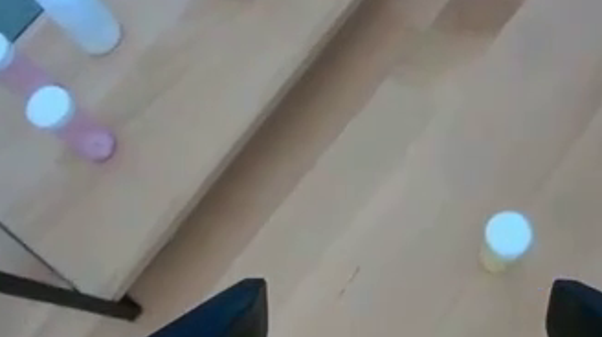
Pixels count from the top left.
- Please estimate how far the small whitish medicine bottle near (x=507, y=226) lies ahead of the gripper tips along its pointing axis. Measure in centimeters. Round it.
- 22 cm
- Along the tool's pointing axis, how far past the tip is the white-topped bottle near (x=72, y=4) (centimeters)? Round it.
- 31 cm
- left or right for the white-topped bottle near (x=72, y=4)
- left
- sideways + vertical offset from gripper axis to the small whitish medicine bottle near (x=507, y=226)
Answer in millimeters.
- right 78 mm, down 69 mm
